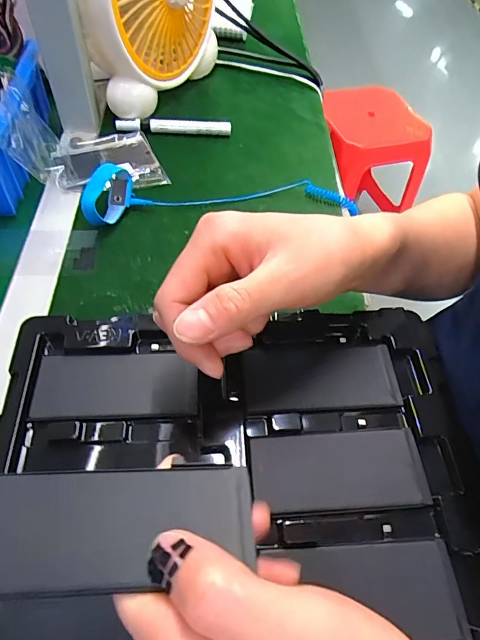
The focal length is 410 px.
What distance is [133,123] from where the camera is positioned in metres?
0.509

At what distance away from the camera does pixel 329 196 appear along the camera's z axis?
47.1cm

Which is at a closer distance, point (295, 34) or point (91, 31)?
point (91, 31)

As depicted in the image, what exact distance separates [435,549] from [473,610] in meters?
0.029

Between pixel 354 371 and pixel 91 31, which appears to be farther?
pixel 91 31

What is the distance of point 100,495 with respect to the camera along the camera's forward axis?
15.7 centimetres

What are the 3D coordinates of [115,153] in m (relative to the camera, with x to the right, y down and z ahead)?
(-0.147, -0.197, 0.488)

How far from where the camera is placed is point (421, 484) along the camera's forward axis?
23.6 cm

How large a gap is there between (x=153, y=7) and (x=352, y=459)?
0.514 m

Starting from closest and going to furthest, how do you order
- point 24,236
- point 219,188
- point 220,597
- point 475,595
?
point 220,597 → point 475,595 → point 24,236 → point 219,188

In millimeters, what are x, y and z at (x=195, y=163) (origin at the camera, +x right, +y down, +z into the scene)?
(-54, -193, 508)

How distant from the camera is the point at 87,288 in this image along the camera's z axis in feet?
1.260

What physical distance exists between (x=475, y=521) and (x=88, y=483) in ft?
0.655

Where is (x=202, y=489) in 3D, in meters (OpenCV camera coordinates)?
(-0.015, 0.067, 0.162)

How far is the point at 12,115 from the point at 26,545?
382 mm

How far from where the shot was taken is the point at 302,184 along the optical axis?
48.0cm

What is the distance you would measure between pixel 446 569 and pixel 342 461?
72 mm

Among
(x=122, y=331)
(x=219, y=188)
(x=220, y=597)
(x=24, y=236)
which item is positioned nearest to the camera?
(x=220, y=597)

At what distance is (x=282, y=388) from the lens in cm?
26.4

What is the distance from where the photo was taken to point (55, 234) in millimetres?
419

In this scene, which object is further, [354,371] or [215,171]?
[215,171]

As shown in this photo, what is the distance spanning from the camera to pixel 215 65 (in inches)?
24.30

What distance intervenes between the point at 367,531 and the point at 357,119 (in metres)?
1.138
